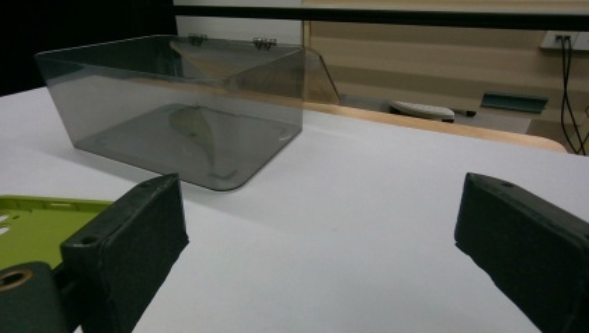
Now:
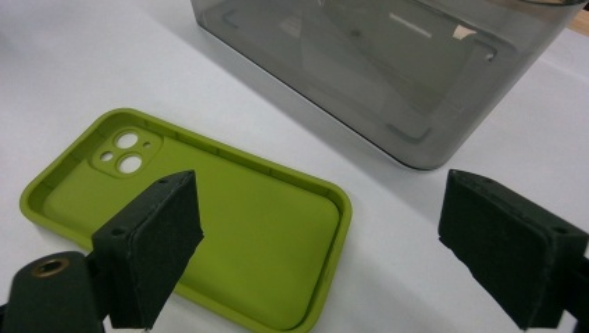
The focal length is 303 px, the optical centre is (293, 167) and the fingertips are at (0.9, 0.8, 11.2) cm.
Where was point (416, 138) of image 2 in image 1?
[225, 176]
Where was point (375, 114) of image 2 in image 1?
[201, 170]
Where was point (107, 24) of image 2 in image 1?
out of view
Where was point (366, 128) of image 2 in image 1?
[192, 178]
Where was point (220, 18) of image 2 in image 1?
[93, 142]
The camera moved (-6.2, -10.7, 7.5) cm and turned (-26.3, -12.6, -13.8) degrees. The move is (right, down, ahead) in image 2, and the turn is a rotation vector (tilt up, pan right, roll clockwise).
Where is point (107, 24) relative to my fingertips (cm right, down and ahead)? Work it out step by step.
In image 1: out of view, so can't triangulate
Depth ≈ 24.3 cm
Right of the camera ≈ -15.1 cm
Down from the camera ≈ -11.6 cm
Offset = (right, down, depth) - fingertips = (-15.1, -11.6, 24.3) - (0.9, 0.8, 11.2) = (-16.0, -12.4, 13.1) cm
Would closing now pinch that exact spot? no
